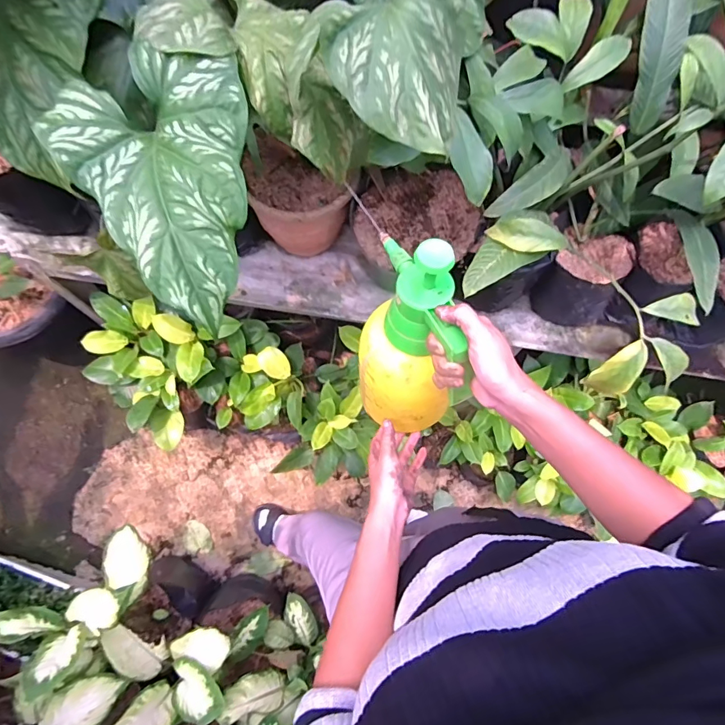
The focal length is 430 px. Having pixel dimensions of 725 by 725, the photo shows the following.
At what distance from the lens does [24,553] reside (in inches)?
44.63

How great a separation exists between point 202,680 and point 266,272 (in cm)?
75.0

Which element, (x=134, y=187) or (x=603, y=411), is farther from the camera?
(x=603, y=411)

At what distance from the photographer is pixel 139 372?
1.10m

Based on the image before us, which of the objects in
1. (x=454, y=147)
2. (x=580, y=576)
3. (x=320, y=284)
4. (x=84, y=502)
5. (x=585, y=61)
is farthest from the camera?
(x=84, y=502)

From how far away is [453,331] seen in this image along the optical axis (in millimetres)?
387

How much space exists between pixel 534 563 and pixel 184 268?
38.3 cm

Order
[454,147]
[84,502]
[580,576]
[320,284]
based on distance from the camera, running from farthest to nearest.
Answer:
[84,502], [320,284], [454,147], [580,576]

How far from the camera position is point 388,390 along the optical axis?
1.601 ft

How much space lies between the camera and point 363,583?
17.03 inches

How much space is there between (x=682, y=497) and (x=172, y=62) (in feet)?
1.85

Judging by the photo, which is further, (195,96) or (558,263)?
(558,263)

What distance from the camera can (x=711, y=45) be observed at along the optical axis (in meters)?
0.50

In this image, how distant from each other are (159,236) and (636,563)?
447 mm

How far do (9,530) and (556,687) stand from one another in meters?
1.38

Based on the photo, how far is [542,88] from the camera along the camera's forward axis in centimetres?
55.6

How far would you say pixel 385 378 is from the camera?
475mm

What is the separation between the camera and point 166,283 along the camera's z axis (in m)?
0.41

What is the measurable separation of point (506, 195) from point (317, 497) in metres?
0.92

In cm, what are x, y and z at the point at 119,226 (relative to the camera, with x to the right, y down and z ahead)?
(-22.3, -12.4, 41.4)

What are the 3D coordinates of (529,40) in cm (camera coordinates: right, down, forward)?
(21.9, -41.9, 59.3)

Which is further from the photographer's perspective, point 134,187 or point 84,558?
point 84,558

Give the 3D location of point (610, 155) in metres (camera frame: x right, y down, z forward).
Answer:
(0.405, -0.334, 0.723)
